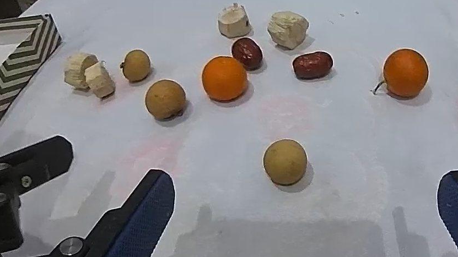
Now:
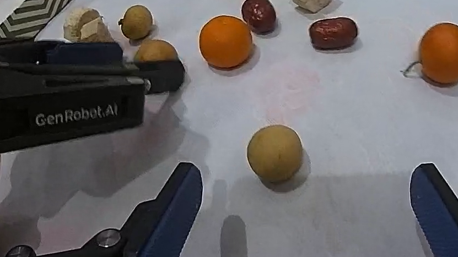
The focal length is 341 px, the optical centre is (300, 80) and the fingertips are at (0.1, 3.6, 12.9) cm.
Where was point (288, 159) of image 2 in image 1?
[299, 165]
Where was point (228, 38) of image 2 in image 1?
[228, 75]
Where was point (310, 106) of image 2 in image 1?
[302, 125]
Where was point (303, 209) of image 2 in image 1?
[314, 203]
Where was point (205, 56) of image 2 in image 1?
[208, 92]
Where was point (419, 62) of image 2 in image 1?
[384, 82]
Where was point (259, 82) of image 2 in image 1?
[257, 110]
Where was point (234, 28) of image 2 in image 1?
[233, 67]
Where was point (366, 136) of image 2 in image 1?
[352, 144]
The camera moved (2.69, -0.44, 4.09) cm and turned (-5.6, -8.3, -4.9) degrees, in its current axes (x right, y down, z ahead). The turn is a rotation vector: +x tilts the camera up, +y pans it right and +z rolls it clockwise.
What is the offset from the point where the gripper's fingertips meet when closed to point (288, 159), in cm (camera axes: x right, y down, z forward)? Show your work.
In image 1: (299, 165)
Lens distortion: small
Without the rotation = (299, 165) rotated by (5.6, 8.3, 4.9) degrees = (342, 133)
Disparity in x = 342 − 288 = 54 px
Pixels from centre = 342 − 300 = 42 px
Depth = (focal length × move right − pixels from centre × move ahead) ÷ disparity = (341 × 2.69 − 42 × 4.09) ÷ 54 = (917.29 − 171.78) ÷ 54 = 745.51 ÷ 54 = 13.8 cm
Right of the camera = (x − centre x) × depth ÷ focal length = (288 − 300) × 13.8 ÷ 341 = -0.5 cm
Down from the camera = (y − centre y) × depth ÷ focal length = (159 − 80) × 13.8 ÷ 341 = 3.2 cm
From the fingertips = (right, down, depth) − fingertips = (-0.5, 3.2, 13.8) − (0.1, 3.6, 12.9) = (-0.6, -0.4, 0.9) cm
Between the fingers? maybe
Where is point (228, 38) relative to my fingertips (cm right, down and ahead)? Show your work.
In image 1: (228, 75)
Lens distortion: small
Without the rotation = (228, 75) rotated by (5.6, 8.3, 4.9) degrees = (280, 38)
Disparity in x = 280 − 228 = 52 px
Pixels from centre = 280 − 300 = -20 px
Depth = (focal length × move right − pixels from centre × move ahead) ÷ disparity = (341 × 2.69 − (-20) × 4.09) ÷ 52 = (917.29 − (-81.8)) ÷ 52 = 999.09 ÷ 52 = 19.2 cm
Right of the camera ≈ -4.2 cm
Down from the camera ≈ -2.5 cm
From the fingertips = (right, down, depth) − fingertips = (-4.2, -2.5, 19.2) − (0.1, 3.6, 12.9) = (-4.3, -6.1, 6.3) cm
Between the fingers? no
